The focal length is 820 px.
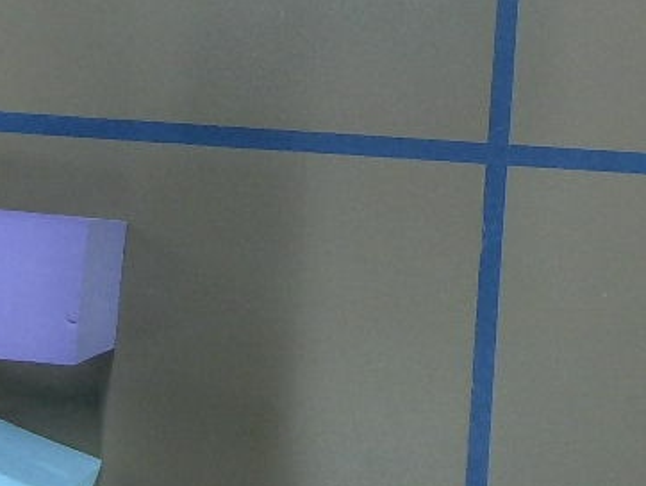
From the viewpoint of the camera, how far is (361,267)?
1.281 ft

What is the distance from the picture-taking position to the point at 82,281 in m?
0.336

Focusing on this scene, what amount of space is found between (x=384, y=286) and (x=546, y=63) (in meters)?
0.131

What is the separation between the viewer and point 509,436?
15.33 inches

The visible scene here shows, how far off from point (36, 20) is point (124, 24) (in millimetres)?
43

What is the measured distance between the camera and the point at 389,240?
1.280 ft

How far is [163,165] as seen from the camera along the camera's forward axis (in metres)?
0.393

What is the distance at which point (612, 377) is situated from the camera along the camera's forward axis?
0.388 meters

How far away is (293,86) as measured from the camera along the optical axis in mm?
391

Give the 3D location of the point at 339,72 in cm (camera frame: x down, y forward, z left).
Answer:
(-8.2, 39.0, -0.8)

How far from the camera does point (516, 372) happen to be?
38.9 centimetres

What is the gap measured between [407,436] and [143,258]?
15.0cm

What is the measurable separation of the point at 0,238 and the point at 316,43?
0.169 metres

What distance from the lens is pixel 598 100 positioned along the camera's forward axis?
38.7 cm

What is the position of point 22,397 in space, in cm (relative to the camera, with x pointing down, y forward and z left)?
(7.4, 39.6, 14.4)

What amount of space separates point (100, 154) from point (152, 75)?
0.045m

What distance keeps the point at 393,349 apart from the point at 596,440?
0.102 metres

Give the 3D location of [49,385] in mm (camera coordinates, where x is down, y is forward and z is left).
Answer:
(68, 396, 131)
